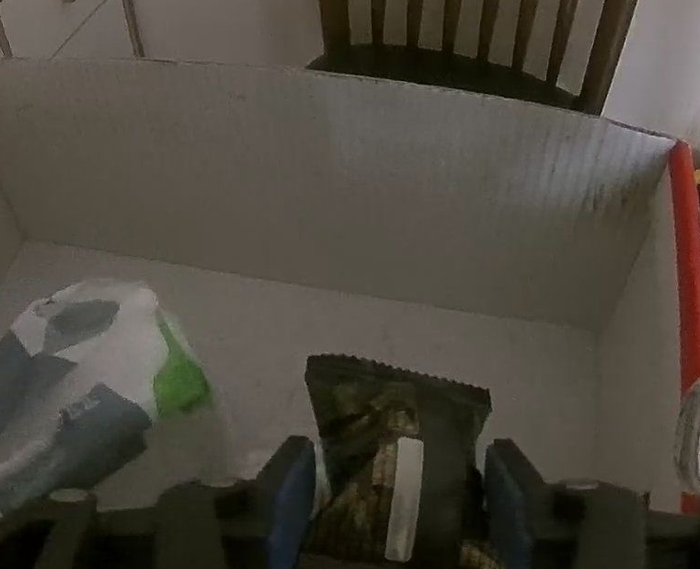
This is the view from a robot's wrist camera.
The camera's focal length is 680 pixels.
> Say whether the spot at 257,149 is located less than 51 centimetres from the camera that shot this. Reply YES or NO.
YES
